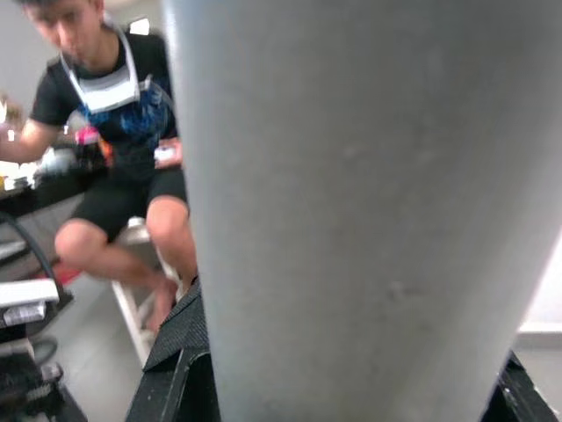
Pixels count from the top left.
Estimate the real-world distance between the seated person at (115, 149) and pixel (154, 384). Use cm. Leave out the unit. 112.1
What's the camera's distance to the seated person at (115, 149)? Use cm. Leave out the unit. 105.4
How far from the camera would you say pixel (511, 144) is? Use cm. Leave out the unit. 4.5
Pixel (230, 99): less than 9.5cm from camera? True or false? True.
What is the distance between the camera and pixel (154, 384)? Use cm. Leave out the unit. 6.1
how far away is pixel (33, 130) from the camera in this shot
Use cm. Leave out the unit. 98.6
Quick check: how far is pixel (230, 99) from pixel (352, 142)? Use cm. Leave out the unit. 1.7
